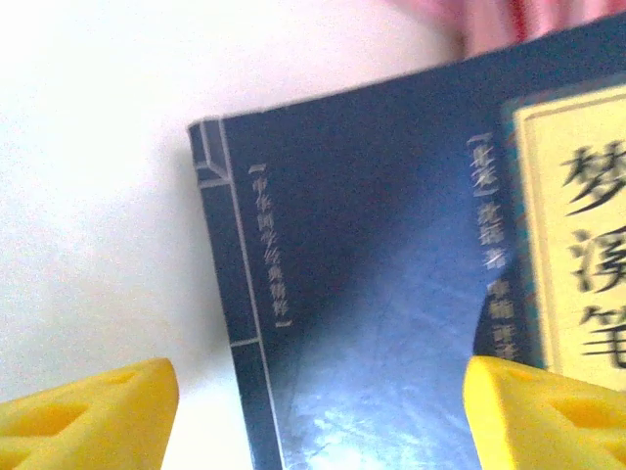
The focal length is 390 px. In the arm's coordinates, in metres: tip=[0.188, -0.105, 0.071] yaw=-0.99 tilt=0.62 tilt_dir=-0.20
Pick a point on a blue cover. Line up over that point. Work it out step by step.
Blue cover: pixel (372, 295)
Going straight down, the gripper lands at: (294, 357)
Error right in the image ≈ 0.017 m
Error up in the image ≈ 0.019 m
Image right, in the arm's axes = (cos(yaw), sin(yaw)) = (cos(-0.99), sin(-0.99)) = (0.549, -0.836)
Image up, in the arm's axes = (-sin(yaw), cos(yaw)) = (0.836, 0.549)
Move = error right · image right + error up · image up = 0.017 · (0.549, -0.836) + 0.019 · (0.836, 0.549) = (0.025, -0.004) m
Target = tip + move = (0.188, -0.105) + (0.025, -0.004) = (0.213, -0.109) m
Distance to move = √(0.025² + (-0.004)²) = 0.025 m
Lined up already (within 0.02 m)? 0.025 ≥ 0.02, so no
